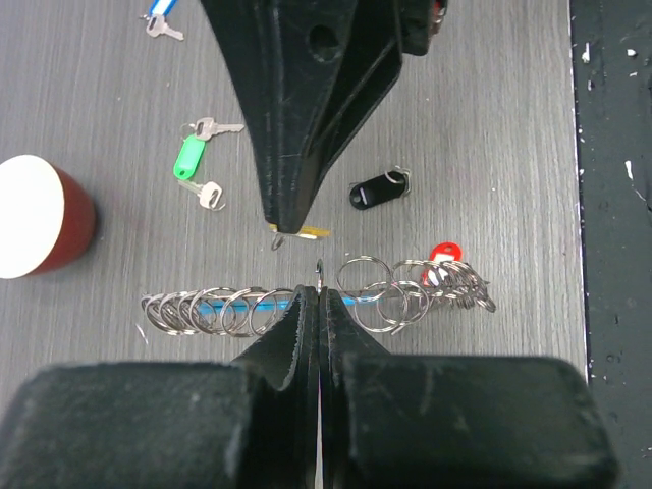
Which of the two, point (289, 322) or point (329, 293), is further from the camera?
point (329, 293)

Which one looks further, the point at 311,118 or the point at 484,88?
the point at 484,88

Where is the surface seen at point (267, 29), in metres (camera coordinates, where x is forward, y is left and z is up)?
(0.104, 0.016, 0.057)

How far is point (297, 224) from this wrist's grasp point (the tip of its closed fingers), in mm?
29

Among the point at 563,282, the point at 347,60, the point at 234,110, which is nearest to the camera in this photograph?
the point at 347,60

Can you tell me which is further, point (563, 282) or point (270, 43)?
point (563, 282)

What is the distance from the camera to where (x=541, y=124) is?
0.991 ft

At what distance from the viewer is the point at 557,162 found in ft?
0.97

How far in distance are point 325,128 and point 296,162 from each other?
17mm

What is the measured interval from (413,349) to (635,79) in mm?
256

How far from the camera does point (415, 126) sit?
0.33 metres

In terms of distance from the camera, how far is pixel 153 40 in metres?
0.43

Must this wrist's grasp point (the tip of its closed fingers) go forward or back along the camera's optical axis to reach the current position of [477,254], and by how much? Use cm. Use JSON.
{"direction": "forward", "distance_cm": 15.3}

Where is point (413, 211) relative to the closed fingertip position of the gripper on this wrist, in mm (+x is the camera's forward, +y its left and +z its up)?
(172, -72, 47)

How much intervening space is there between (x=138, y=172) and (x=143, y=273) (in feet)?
0.35

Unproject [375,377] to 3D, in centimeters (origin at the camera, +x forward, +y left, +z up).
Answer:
(3.3, -0.4, -1.1)

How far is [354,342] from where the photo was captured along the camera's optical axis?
9.1 cm

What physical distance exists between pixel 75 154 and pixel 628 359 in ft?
1.78

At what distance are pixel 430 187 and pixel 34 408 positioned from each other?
0.31 metres

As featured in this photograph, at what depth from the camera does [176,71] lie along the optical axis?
41.5cm

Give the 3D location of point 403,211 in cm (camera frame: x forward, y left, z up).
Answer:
(32.3, -6.2, 2.8)

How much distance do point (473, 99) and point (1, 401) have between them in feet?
1.82

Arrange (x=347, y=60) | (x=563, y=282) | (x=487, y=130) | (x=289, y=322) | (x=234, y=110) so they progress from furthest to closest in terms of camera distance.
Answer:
1. (x=234, y=110)
2. (x=487, y=130)
3. (x=563, y=282)
4. (x=347, y=60)
5. (x=289, y=322)

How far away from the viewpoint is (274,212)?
15.3 centimetres

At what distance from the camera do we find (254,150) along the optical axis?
0.14 metres

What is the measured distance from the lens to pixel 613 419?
26.2cm

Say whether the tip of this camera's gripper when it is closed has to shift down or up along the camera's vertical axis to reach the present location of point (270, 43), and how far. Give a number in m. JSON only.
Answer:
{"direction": "up", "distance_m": 0.073}
